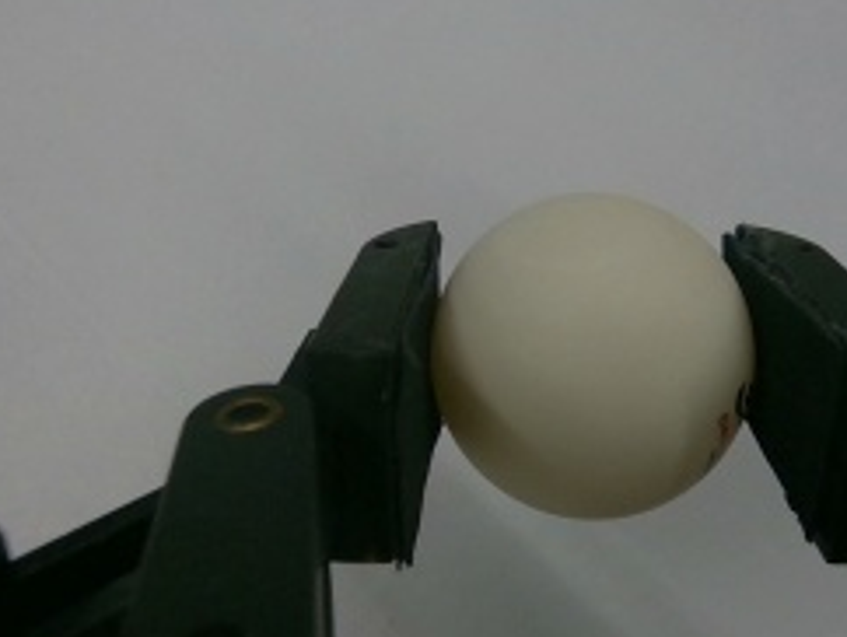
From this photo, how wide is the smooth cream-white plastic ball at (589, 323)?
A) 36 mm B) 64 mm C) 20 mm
A
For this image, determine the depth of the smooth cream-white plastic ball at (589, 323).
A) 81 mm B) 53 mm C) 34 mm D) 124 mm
A
